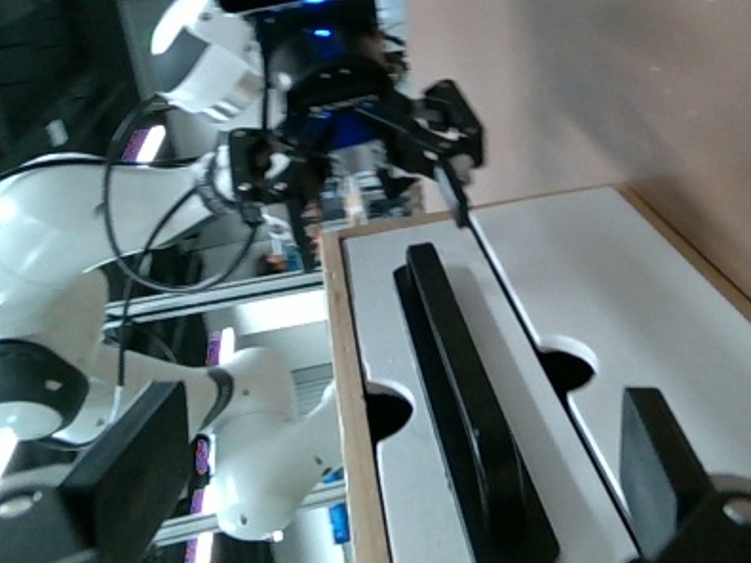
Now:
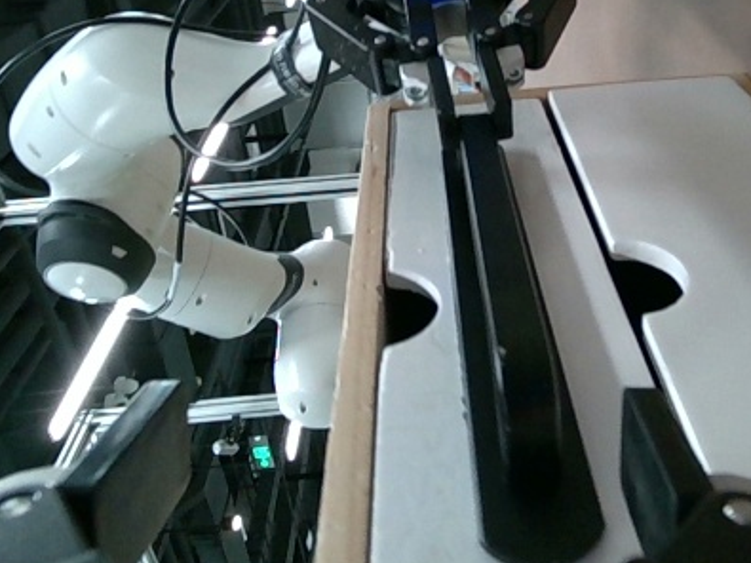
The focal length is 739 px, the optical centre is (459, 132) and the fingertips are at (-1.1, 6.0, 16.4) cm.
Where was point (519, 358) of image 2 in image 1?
[489, 435]
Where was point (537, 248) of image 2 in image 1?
[481, 347]
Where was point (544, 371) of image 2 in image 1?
[507, 442]
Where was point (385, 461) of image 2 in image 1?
[395, 528]
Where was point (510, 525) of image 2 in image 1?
[495, 558]
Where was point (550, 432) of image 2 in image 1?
[515, 487]
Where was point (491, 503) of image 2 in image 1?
[479, 545]
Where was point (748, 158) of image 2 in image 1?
[632, 258]
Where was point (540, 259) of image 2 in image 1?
[485, 356]
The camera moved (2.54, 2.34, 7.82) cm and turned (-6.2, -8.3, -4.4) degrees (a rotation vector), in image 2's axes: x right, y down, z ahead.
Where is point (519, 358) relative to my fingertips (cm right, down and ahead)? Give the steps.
In image 1: (489, 435)
Lens distortion: small
Corrected for the turn = (489, 435) rotated by (6.2, 8.3, 4.4) degrees = (574, 354)
Disparity in x = 574 - 519 = 55 px
Pixels from centre = 574 - 459 = 115 px
Depth = (focal length × move right - pixels from centre × move ahead) / disparity = (739 × 2.54 - 115 × 7.82) / 55 = (1877.06 - 899.3) / 55 = 977.76 / 55 = 17.8 cm
Right of the camera = (x - centre x) × depth / focal length = (519 - 459) × 17.8 / 739 = 1.4 cm
Down from the camera = (y - centre y) × depth / focal length = (358 - 132) × 17.8 / 739 = 5.4 cm
From the fingertips = (right, down, depth) - fingertips = (1.4, 5.4, 17.8) - (-1.1, 6.0, 16.4) = (2.5, -0.6, 1.4) cm
Between the fingers? maybe
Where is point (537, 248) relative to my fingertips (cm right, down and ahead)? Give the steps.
In image 1: (481, 347)
Lens distortion: small
Corrected for the turn = (481, 347) rotated by (6.2, 8.3, 4.4) degrees = (574, 270)
Disparity in x = 574 - 537 = 37 px
Pixels from centre = 574 - 459 = 115 px
Depth = (focal length × move right - pixels from centre × move ahead) / disparity = (739 × 2.54 - 115 × 7.82) / 37 = (1877.06 - 899.3) / 37 = 977.76 / 37 = 26.4 cm
Right of the camera = (x - centre x) × depth / focal length = (537 - 459) × 26.4 / 739 = 2.8 cm
Down from the camera = (y - centre y) × depth / focal length = (248 - 132) × 26.4 / 739 = 4.1 cm
From the fingertips = (right, down, depth) - fingertips = (2.8, 4.1, 26.4) - (-1.1, 6.0, 16.4) = (3.9, -1.9, 10.0) cm
Between the fingers? no
